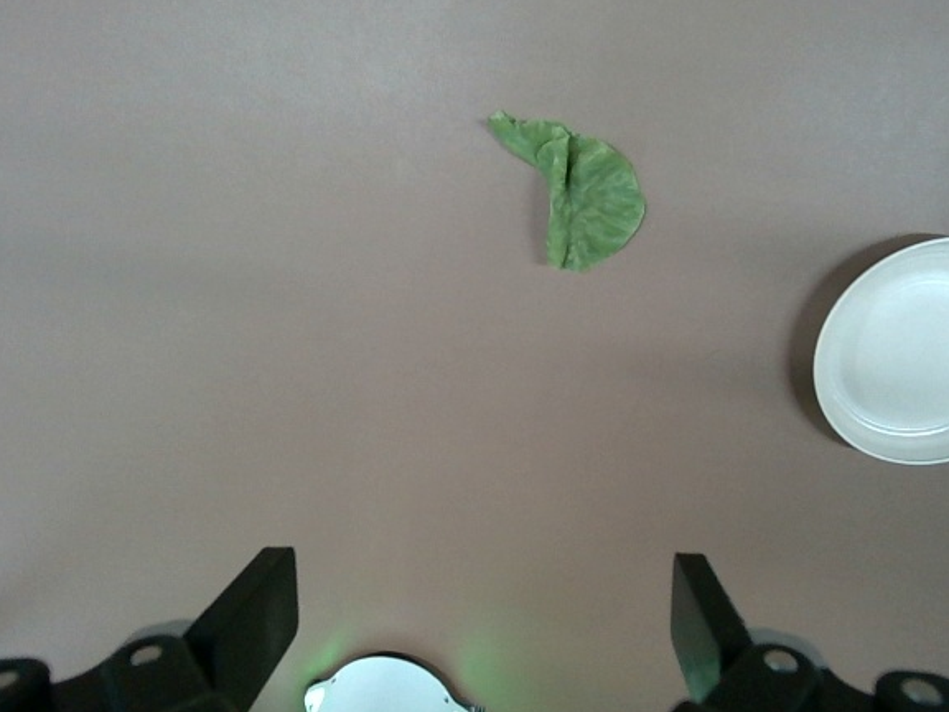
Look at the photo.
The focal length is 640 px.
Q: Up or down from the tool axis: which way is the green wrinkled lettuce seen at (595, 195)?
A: up
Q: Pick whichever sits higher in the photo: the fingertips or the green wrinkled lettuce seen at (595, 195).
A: the green wrinkled lettuce seen at (595, 195)
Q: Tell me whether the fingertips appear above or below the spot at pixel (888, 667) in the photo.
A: above
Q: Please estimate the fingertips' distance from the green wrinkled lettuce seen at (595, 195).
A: approx. 40.3 cm
